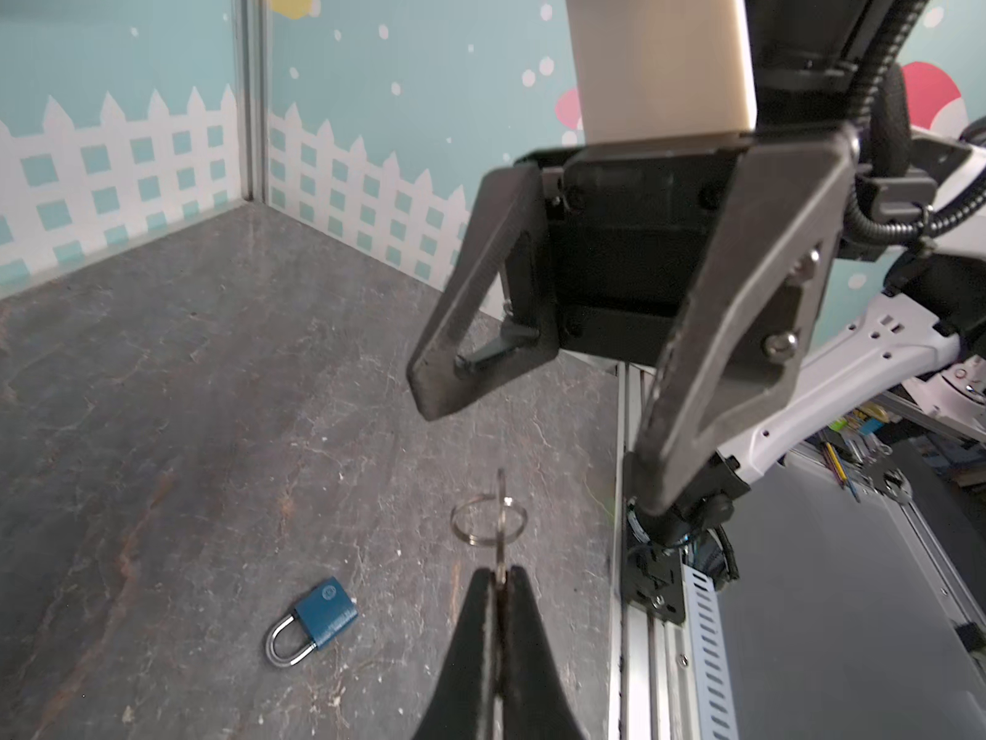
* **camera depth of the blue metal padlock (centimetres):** 32.5
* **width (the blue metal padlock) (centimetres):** 3.6
